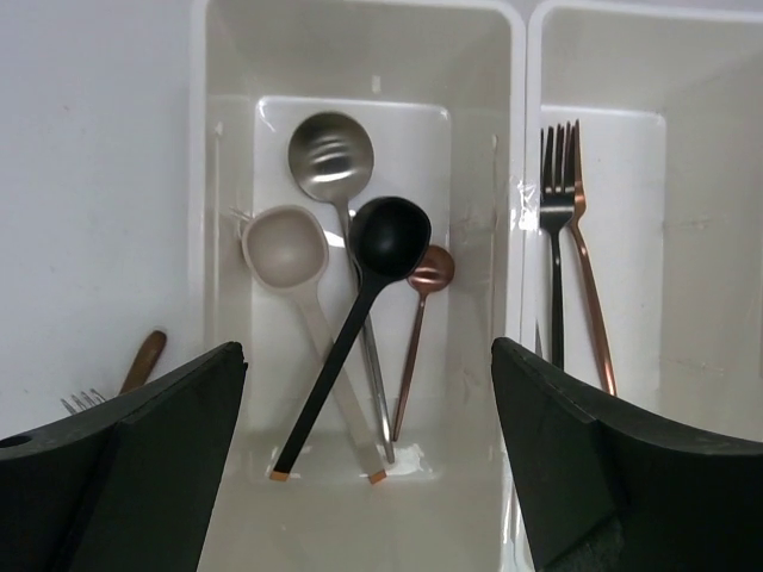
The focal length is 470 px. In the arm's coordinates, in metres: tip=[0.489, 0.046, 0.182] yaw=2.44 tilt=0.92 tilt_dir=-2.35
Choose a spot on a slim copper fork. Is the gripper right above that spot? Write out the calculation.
Slim copper fork: pixel (594, 309)
Going straight down, the gripper lands at: (355, 333)
Gap right in the image ~ 0.152 m
Gap up in the image ~ 0.012 m
Image right, in the arm's axes = (cos(yaw), sin(yaw)) = (cos(2.44), sin(2.44)) = (-0.764, 0.645)
Image up, in the arm's axes = (-sin(yaw), cos(yaw)) = (-0.645, -0.764)
Move = gap right * image right + gap up * image up = 0.152 * (-0.764, 0.645) + 0.012 * (-0.645, -0.764) = (-0.124, 0.089) m
Goal = tip + move = (0.489, 0.046) + (-0.124, 0.089) = (0.365, 0.135) m
Distance to move = sqrt((-0.124)**2 + 0.089**2) = 0.153 m
Lined up (within 0.02 m)? 0.153 >= 0.02, so no
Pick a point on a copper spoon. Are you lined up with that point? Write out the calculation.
Copper spoon: pixel (435, 273)
Going straight down, the gripper lands at: (355, 333)
Gap right in the image ~ 0.048 m
Gap up in the image ~ 0.034 m
Image right, in the arm's axes = (cos(yaw), sin(yaw)) = (cos(2.44), sin(2.44)) = (-0.764, 0.645)
Image up, in the arm's axes = (-sin(yaw), cos(yaw)) = (-0.645, -0.764)
Move = gap right * image right + gap up * image up = 0.048 * (-0.764, 0.645) + 0.034 * (-0.645, -0.764) = (-0.059, 0.005) m
Goal = tip + move = (0.489, 0.046) + (-0.059, 0.005) = (0.430, 0.051) m
Distance to move = sqrt((-0.059)**2 + 0.005**2) = 0.059 m
Lined up (within 0.02 m)? 0.059 >= 0.02, so no
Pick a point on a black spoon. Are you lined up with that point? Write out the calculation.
Black spoon: pixel (390, 231)
Going straight down, the gripper lands at: (355, 333)
Gap right in the image ~ 0.020 m
Gap up in the image ~ 0.056 m
Image right, in the arm's axes = (cos(yaw), sin(yaw)) = (cos(2.44), sin(2.44)) = (-0.764, 0.645)
Image up, in the arm's axes = (-sin(yaw), cos(yaw)) = (-0.645, -0.764)
Move = gap right * image right + gap up * image up = 0.020 * (-0.764, 0.645) + 0.056 * (-0.645, -0.764) = (-0.051, -0.030) m
Goal = tip + move = (0.489, 0.046) + (-0.051, -0.030) = (0.438, 0.016) m
Distance to move = sqrt((-0.051)**2 + (-0.030)**2) = 0.059 m
Lined up (within 0.02 m)? 0.059 >= 0.02, so no
